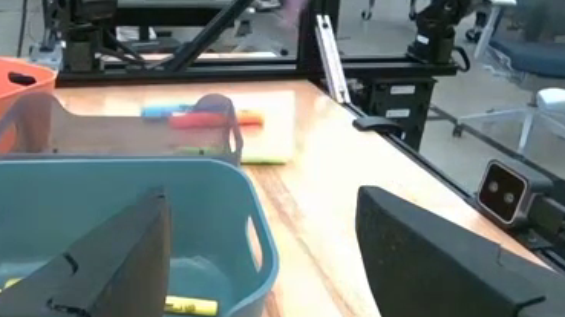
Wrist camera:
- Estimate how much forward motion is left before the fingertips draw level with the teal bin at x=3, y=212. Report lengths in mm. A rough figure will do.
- 198 millimetres from the fingertips.
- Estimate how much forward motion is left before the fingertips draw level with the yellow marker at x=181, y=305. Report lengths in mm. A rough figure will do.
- 162 millimetres more.
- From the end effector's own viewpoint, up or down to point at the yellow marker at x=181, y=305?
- Head down to aim at the yellow marker at x=181, y=305.
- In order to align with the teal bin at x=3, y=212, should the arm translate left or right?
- Left, judging by the image.
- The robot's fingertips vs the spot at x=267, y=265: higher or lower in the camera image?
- The robot's fingertips are higher in the camera image.
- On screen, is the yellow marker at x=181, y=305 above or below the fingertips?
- In the camera image, the yellow marker at x=181, y=305 is below the fingertips.
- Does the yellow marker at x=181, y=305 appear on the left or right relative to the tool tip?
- Left, I think.
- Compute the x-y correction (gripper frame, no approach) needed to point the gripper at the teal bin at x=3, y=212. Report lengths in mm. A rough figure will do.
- The in-plane displacement from the gripper axis to the teal bin at x=3, y=212 amounts to 154 millimetres to the left and 119 millimetres down.
